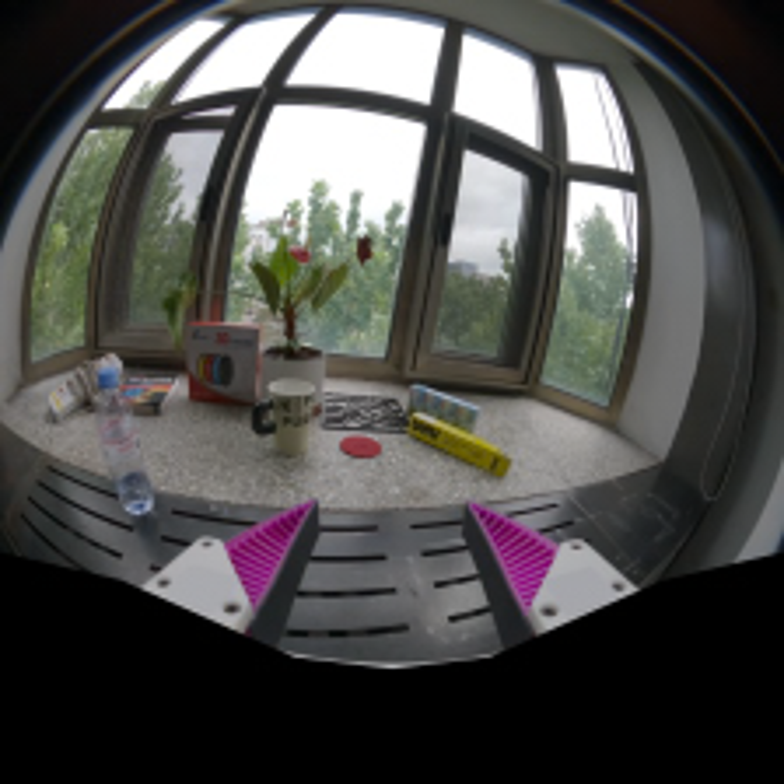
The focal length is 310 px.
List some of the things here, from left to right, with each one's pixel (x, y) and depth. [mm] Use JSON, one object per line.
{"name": "book", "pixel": [148, 397], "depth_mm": 610}
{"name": "green plant", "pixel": [176, 302], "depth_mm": 590}
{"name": "white and red box", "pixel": [222, 358], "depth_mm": 697}
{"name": "white flower pot", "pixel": [274, 369], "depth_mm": 674}
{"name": "mug", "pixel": [285, 414], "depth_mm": 532}
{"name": "green plant", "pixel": [288, 260], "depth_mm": 706}
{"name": "red round coaster", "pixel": [358, 446], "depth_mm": 652}
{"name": "black patterned trivet", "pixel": [369, 414], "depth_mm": 825}
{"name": "light blue box", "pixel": [425, 400], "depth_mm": 830}
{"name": "yellow box", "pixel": [449, 439], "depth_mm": 679}

